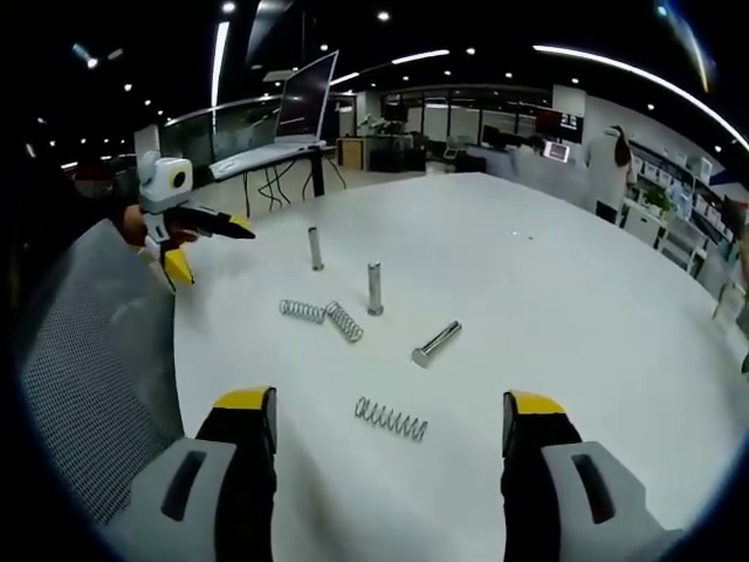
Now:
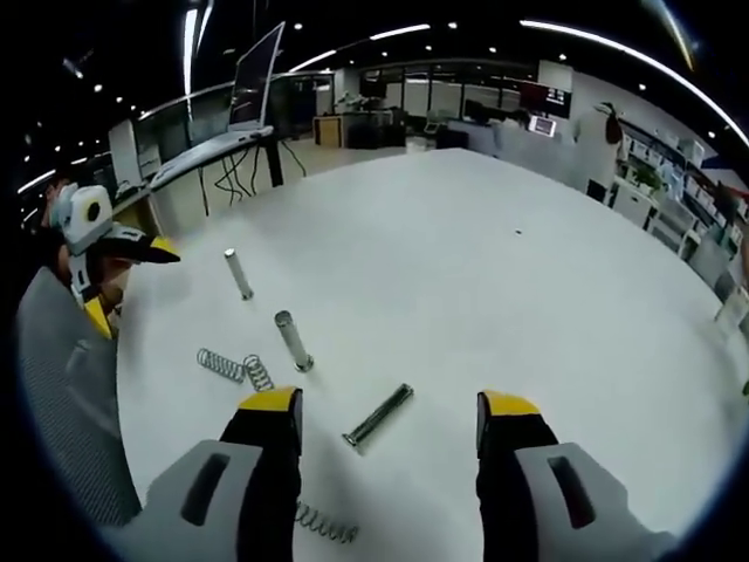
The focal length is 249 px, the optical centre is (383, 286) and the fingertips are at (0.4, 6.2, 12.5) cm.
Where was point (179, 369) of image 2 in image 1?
[256, 317]
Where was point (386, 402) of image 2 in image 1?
[444, 330]
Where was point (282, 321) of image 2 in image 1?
[372, 264]
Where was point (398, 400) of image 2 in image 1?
[452, 330]
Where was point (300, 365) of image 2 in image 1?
[373, 311]
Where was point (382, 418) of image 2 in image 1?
[442, 341]
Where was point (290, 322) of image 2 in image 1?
[379, 267]
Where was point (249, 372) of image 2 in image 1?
[331, 315]
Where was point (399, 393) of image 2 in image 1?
[453, 326]
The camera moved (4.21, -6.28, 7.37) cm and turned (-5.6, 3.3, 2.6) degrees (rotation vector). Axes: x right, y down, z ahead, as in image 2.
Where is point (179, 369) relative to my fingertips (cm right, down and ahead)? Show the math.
Match in image 1: (256, 317)
Lens distortion: too large to triangulate
Depth ≈ 17.1 cm
Right of the camera ≈ -19.9 cm
Down from the camera ≈ 8.1 cm
Offset = (right, down, depth) − fingertips = (-19.9, 8.1, 17.1) − (0.4, 6.2, 12.5) = (-20.3, 1.9, 4.6) cm
Between the fingers? no
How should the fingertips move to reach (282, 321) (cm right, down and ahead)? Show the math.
Match in image 1: (372, 264)
Lens distortion: small
Without the rotation = (372, 264) rotated by (5.6, -3.3, -2.6) degrees = (356, 240)
Disparity in y = 240 − 321 = -81 px
Pixels from centre = 240 − 286 = -46 px
Depth = (focal length × move down − pixels from centre × move ahead) ÷ disparity = (249 × (-6.28) − (-46) × 7.37) ÷ (-81) = (-1563.72 − (-339.02)) ÷ (-81) = -1224.7 ÷ (-81) = 15.1 cm
Right of the camera ≈ -6.6 cm
Down from the camera ≈ 2.3 cm
Offset = (right, down, depth) − fingertips = (-6.6, 2.3, 15.1) − (0.4, 6.2, 12.5) = (-7.0, -3.9, 2.6) cm
Between the fingers? no
